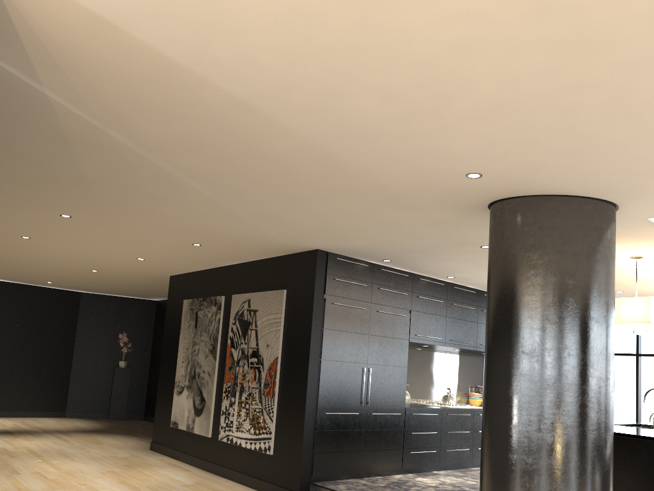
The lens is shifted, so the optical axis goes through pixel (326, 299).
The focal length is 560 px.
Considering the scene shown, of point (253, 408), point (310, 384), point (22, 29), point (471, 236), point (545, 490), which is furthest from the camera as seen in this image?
point (253, 408)

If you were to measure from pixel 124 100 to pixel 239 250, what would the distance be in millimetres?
3707

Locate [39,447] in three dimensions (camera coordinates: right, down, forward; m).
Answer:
(-4.20, 2.15, 8.23)

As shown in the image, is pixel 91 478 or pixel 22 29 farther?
pixel 91 478

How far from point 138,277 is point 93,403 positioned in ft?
14.4

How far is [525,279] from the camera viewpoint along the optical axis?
3899 millimetres

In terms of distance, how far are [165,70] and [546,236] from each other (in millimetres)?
2674

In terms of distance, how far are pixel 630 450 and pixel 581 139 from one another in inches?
119

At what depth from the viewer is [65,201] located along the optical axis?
197 inches

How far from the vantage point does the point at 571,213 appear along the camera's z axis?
3.89 metres

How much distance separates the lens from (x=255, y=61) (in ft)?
8.13

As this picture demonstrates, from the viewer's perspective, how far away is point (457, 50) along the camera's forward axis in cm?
228

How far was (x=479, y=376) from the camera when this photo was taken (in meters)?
9.19

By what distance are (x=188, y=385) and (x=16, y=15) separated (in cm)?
623

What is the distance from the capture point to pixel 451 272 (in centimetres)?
704

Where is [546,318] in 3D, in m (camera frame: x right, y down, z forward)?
(1.49, 0.13, 3.82)

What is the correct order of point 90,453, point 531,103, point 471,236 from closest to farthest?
point 531,103 < point 471,236 < point 90,453

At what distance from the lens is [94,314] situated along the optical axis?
41.1ft

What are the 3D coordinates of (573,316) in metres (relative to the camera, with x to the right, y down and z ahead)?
(1.66, 0.12, 3.80)

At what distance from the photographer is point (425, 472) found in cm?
716

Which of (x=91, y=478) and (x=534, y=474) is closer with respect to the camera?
(x=534, y=474)

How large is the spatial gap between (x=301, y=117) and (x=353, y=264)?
11.8 feet

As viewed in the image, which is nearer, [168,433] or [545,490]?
[545,490]
